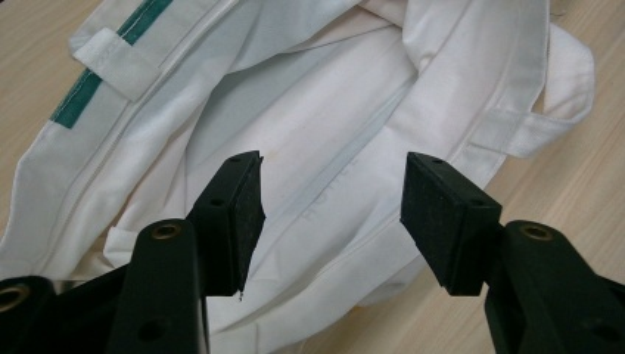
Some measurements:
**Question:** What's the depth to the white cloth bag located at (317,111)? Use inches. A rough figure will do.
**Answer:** 10 in

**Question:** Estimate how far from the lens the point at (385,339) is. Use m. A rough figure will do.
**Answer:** 0.19 m

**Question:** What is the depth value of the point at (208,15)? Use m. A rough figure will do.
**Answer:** 0.19 m

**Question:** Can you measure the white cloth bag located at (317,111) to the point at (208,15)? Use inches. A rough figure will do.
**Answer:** 4 in

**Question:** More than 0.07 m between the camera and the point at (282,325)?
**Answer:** Yes

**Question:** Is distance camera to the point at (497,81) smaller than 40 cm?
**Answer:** Yes

